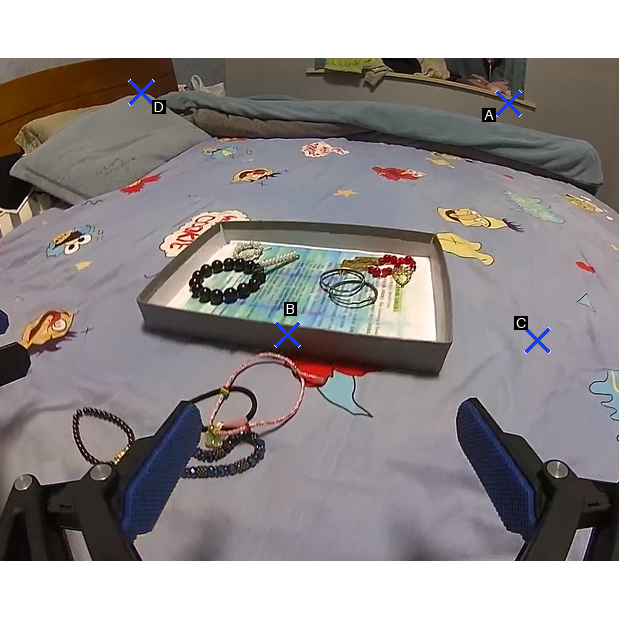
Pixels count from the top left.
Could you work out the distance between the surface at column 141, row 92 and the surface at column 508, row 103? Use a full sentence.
In the real scene, the surface at column 141, row 92 and the surface at column 508, row 103 are separated by 225.3 cm, point to point.

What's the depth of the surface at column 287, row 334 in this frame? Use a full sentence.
From where the picture was taken, the surface at column 287, row 334 is about 25.3 cm away.

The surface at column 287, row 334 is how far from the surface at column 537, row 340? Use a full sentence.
The 3D distance between the surface at column 537, row 340 and the surface at column 287, row 334 comes to 24.3 cm.

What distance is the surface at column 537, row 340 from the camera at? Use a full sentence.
Looking through the camera, the surface at column 537, row 340 is about 25.8 cm away.

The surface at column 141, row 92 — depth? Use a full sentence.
The camera is separated from the surface at column 141, row 92 by 118.8 cm.

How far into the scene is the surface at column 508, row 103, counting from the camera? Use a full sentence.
In this image, the depth of the surface at column 508, row 103 is roughly 152.8 cm.

